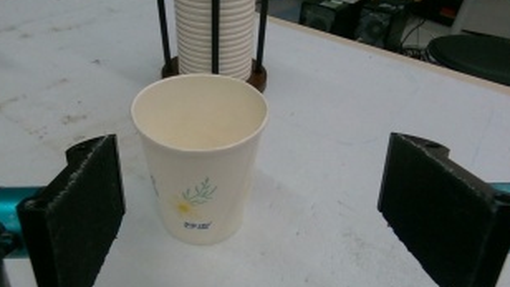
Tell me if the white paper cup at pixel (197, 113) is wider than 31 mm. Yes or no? Yes
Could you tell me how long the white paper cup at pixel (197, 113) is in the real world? 9.5 cm
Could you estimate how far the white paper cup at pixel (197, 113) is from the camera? 21.5 cm
